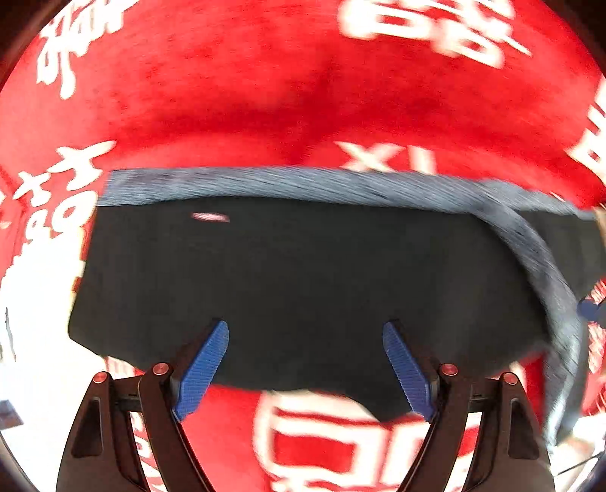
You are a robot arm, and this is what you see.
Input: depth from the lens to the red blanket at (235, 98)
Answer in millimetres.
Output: I'd estimate 170mm.
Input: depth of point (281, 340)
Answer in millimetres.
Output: I'd estimate 158mm.
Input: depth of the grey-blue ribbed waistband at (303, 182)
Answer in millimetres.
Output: I'd estimate 195mm.
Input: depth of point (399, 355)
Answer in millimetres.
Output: I'd estimate 92mm.
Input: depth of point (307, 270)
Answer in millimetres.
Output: I'd estimate 174mm.
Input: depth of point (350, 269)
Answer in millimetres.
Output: I'd estimate 172mm.
